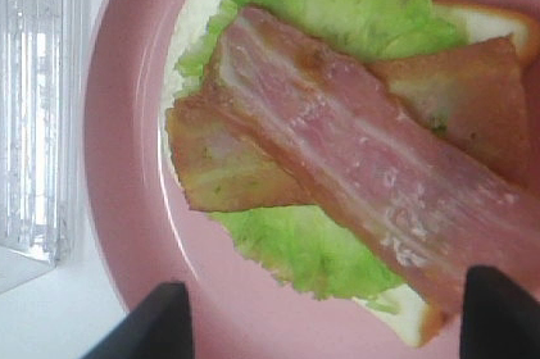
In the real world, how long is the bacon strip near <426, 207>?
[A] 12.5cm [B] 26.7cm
A
